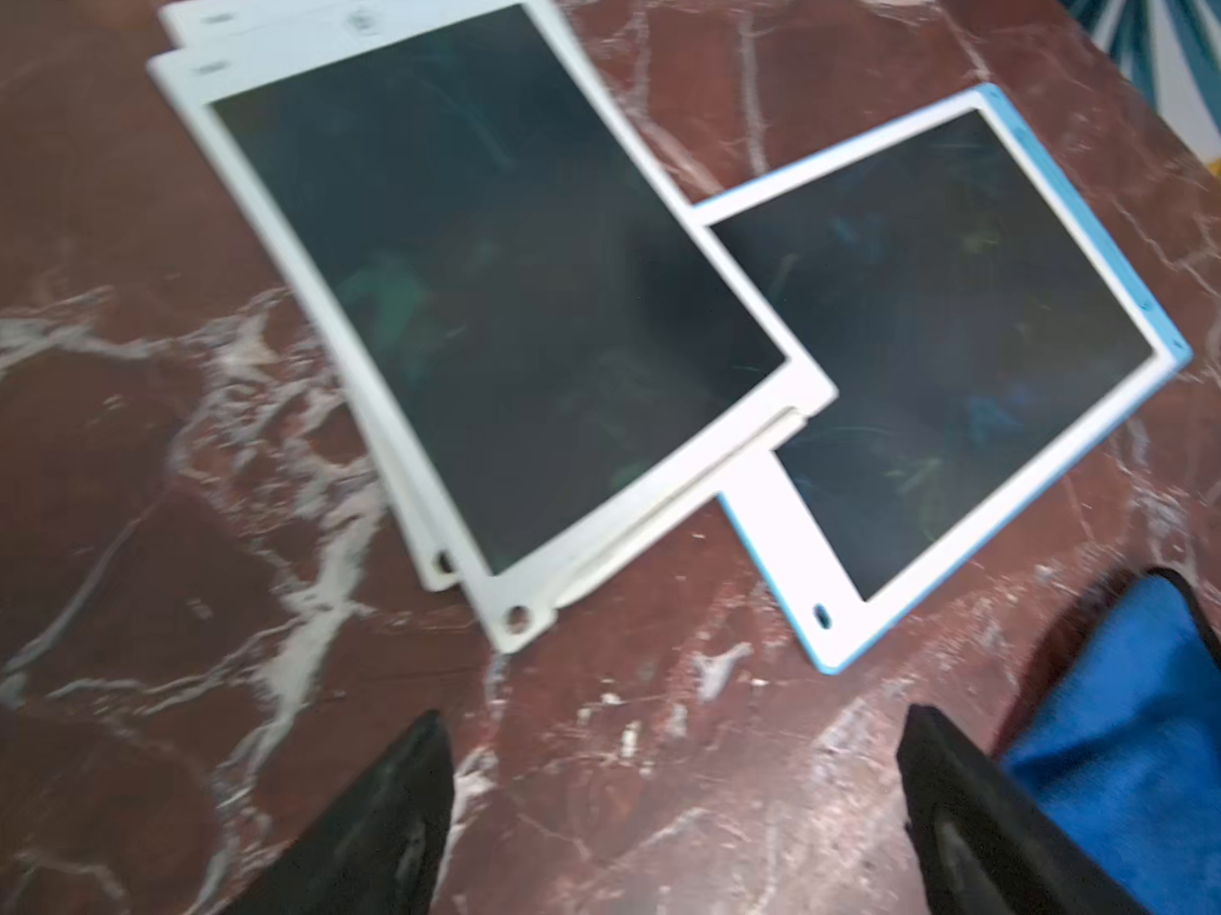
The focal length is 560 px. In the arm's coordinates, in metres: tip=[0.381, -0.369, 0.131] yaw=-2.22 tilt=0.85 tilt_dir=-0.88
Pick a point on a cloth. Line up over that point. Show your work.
Cloth: at (1194, 747)
Going straight down, the gripper lands at: (597, 682)
Error right in the image ≈ 0.228 m
Error up in the image ≈ -0.026 m
Image right, in the arm's axes = (cos(yaw), sin(yaw)) = (cos(-2.22), sin(-2.22)) = (-0.605, -0.797)
Image up, in the arm's axes = (-sin(yaw), cos(yaw)) = (0.797, -0.605)
Move = error right · image right + error up · image up = 0.228 · (-0.605, -0.797) + (-0.026) · (0.797, -0.605) = (-0.159, -0.166) m
Goal = tip + move = (0.381, -0.369) + (-0.159, -0.166) = (0.222, -0.535) m
Length of the move = √((-0.159)² + (-0.166)²) = 0.230 m
Lined up to begin with (within 0.02 m)? 0.230 ≥ 0.02, so no
